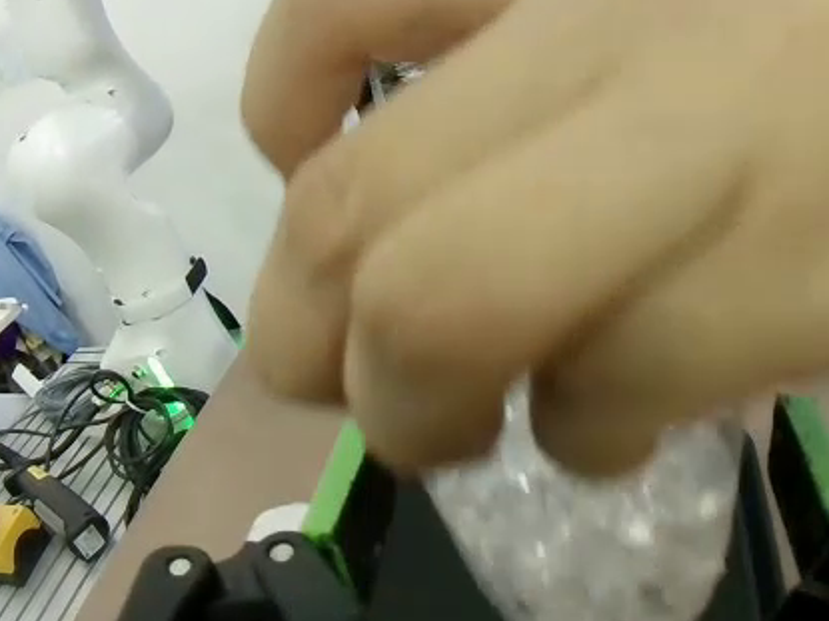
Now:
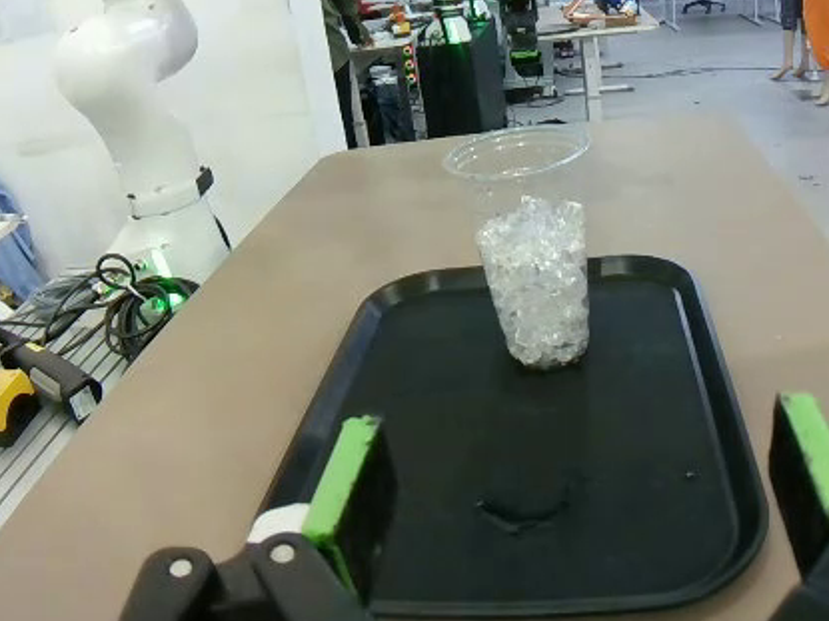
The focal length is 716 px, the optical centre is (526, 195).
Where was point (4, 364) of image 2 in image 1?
[9, 490]
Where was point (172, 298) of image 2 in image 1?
[175, 409]
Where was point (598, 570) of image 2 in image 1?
out of view
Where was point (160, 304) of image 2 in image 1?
[162, 415]
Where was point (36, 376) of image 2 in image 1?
[40, 509]
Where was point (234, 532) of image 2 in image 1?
out of view
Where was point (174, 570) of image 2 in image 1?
on the gripper
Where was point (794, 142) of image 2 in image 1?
out of view
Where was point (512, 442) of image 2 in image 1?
out of view
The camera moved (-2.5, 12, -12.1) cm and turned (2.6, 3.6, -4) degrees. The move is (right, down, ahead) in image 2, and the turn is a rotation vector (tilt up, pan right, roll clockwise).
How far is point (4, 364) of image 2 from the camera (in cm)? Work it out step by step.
Same point in image 1: (9, 490)
Lens distortion: too large to triangulate
Depth ~ 69.5 cm
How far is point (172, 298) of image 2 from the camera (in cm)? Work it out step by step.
Same point in image 1: (175, 409)
Lens distortion: too large to triangulate
Depth ~ 81.2 cm
